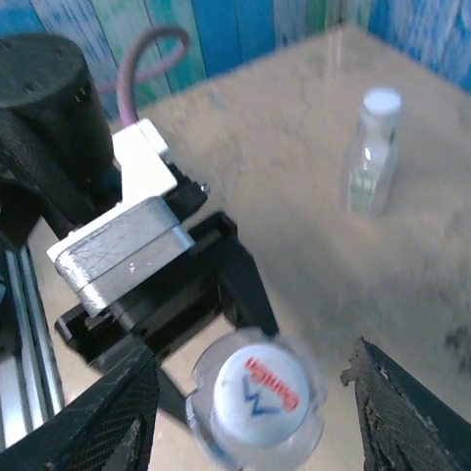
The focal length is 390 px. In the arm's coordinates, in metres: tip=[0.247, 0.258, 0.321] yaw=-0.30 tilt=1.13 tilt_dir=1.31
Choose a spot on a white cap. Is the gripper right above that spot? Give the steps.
White cap: pixel (261, 385)
Where the gripper would land: (265, 398)
Gap right in the picture: about -0.001 m
Gap up in the picture: about 0.004 m
Picture right, in the arm's axes = (cos(yaw), sin(yaw)) = (cos(-0.30), sin(-0.30)) = (0.955, -0.296)
Picture up, in the arm's axes = (-sin(yaw), cos(yaw)) = (0.296, 0.955)
Move = gap right * picture right + gap up * picture up = -0.001 * (0.955, -0.296) + 0.004 * (0.296, 0.955) = (0.000, 0.004) m
Goal = tip + move = (0.247, 0.258) + (0.000, 0.004) = (0.247, 0.262) m
Length of the move = sqrt(0.000^2 + 0.004^2) = 0.004 m
Lined up (within 0.02 m)? 0.004 < 0.02, so yes
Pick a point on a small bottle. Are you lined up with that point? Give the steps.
Small bottle: pixel (372, 154)
Where the gripper would land: (265, 398)
Gap right in the picture: about 0.110 m
Gap up in the picture: about 0.291 m
Picture right, in the arm's axes = (cos(yaw), sin(yaw)) = (cos(-0.30), sin(-0.30)) = (0.955, -0.296)
Picture up, in the arm's axes = (-sin(yaw), cos(yaw)) = (0.296, 0.955)
Move = gap right * picture right + gap up * picture up = 0.110 * (0.955, -0.296) + 0.291 * (0.296, 0.955) = (0.191, 0.245) m
Goal = tip + move = (0.247, 0.258) + (0.191, 0.245) = (0.438, 0.503) m
Length of the move = sqrt(0.191^2 + 0.245^2) = 0.311 m
Lined up (within 0.02 m)? 0.311 >= 0.02, so no
